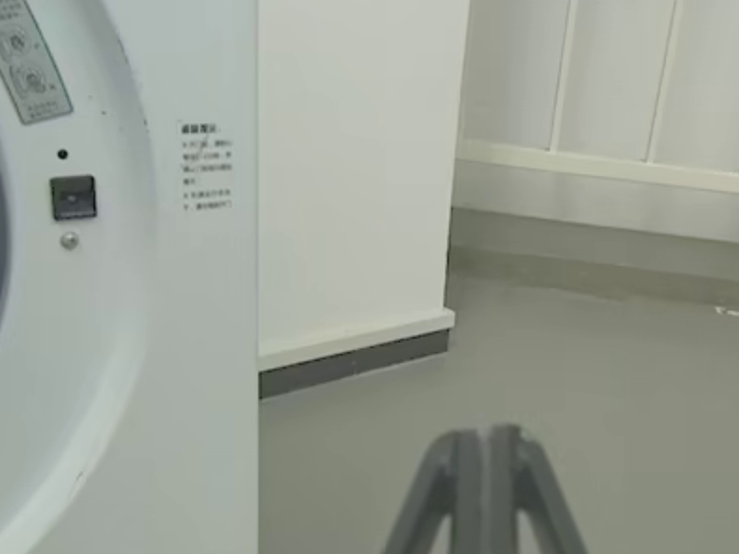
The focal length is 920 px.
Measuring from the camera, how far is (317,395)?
129.6 centimetres

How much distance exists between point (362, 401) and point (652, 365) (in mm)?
498

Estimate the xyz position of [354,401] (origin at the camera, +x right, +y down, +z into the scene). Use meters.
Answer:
(-0.022, 0.175, 1.291)

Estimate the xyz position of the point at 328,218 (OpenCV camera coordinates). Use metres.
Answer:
(-0.053, -0.077, 1.270)

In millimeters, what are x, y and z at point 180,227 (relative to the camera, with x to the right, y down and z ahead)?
(-102, -25, 527)

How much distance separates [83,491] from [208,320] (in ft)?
0.397

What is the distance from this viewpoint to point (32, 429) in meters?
0.526

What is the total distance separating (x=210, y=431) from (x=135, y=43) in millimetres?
224

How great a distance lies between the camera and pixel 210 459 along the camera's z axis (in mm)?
575

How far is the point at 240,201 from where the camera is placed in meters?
0.528

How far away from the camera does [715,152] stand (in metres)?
1.705

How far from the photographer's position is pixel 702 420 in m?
1.286

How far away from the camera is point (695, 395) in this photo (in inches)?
53.34

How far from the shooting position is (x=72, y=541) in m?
0.543

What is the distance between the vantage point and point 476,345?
1483 millimetres

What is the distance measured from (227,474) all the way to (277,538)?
16.03 inches
